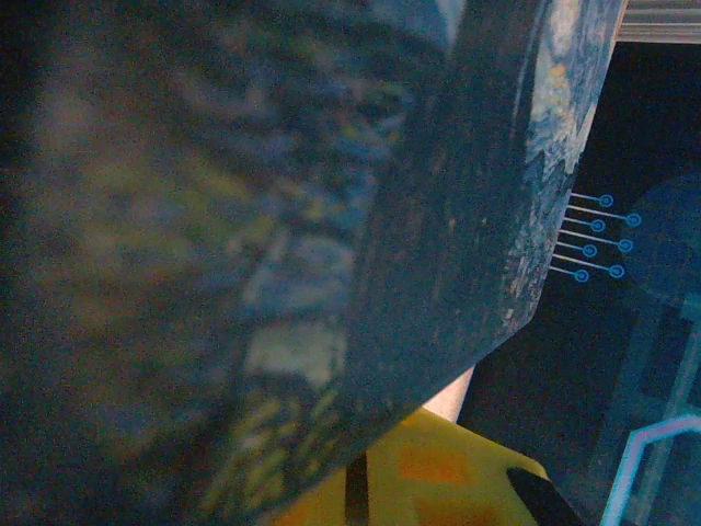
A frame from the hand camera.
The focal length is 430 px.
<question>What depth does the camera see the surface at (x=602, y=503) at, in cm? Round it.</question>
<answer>55 centimetres.</answer>
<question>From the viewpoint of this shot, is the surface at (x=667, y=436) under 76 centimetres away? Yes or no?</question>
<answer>Yes.</answer>
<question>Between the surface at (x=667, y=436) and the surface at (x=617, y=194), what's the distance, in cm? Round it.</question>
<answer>32 centimetres.</answer>
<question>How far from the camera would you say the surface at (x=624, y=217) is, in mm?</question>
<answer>582 millimetres.</answer>
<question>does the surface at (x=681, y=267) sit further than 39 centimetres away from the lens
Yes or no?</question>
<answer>Yes.</answer>
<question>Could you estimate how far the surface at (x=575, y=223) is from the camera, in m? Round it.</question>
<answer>0.61 metres.</answer>
